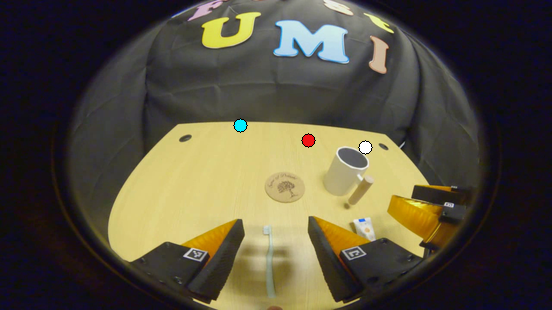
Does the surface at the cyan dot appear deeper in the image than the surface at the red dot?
yes

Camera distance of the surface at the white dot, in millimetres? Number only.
498

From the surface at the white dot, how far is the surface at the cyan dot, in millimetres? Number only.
565

